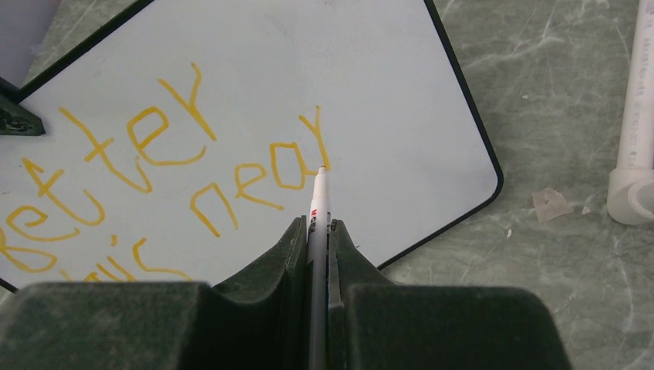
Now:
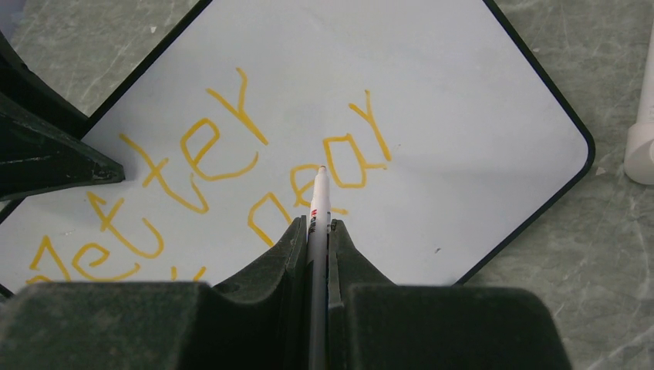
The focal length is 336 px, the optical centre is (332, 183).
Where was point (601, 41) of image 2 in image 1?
[584, 90]
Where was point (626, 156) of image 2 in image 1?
[608, 197]
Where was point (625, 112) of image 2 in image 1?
[606, 157]
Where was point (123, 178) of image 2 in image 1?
moved
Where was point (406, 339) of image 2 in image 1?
on the gripper
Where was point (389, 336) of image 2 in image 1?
on the gripper
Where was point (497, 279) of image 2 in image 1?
hidden
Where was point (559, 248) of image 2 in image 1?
[549, 282]
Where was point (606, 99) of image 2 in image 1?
[589, 143]
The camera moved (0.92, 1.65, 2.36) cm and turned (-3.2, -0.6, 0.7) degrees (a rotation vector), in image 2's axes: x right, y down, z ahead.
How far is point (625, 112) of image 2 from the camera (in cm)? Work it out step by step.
In image 1: (606, 157)
Lens distortion: small
Corrected for the turn = (606, 157) rotated by (3.2, 0.6, -0.7) degrees = (613, 134)
Parallax in y = 134 − 112 = 22 px
Pixels from centre = 134 − 183 = -49 px
Depth = (focal length × move down − pixels from centre × move ahead) / parallax = (336 × 1.65 − (-49) × 2.36) / 22 = (554.4 − (-115.64)) / 22 = 670.04 / 22 = 30.5 cm
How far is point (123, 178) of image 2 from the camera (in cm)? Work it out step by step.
In image 1: it moved, so can't triangulate
Depth by eye ≈ 24.4 cm
